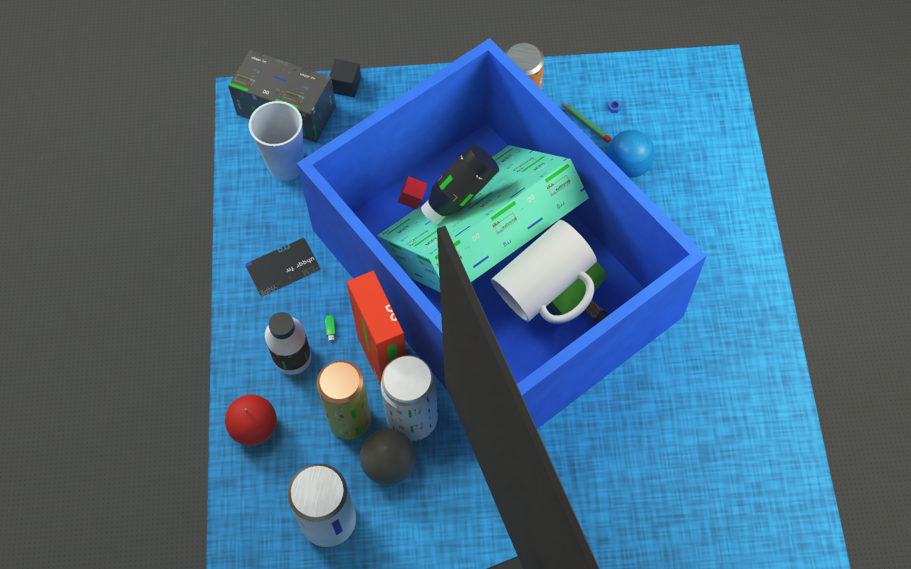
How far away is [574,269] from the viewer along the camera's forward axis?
1455 millimetres

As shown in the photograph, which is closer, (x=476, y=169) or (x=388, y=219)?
(x=476, y=169)

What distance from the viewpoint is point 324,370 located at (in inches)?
54.96

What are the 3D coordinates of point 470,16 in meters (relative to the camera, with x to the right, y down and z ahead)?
(0.034, -0.590, 2.681)

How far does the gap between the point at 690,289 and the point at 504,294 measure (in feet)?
0.74

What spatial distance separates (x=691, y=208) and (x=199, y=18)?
4.766ft

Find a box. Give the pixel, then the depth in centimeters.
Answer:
[375,323], 138.5 centimeters

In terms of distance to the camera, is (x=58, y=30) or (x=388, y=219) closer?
(x=388, y=219)

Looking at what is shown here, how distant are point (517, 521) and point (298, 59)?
64.39 inches

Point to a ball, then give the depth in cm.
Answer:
(632, 152), 160.6 cm

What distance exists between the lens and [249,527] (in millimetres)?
1453

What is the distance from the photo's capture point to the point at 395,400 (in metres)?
1.38

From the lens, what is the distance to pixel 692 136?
5.535 feet

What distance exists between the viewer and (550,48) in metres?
2.64

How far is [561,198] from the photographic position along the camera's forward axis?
1.50 meters

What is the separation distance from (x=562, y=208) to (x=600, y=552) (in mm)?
417

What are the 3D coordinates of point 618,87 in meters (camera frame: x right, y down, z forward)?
(0.230, -0.279, 1.725)

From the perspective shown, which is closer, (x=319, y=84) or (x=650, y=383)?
(x=650, y=383)

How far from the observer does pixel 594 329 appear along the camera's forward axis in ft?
4.51
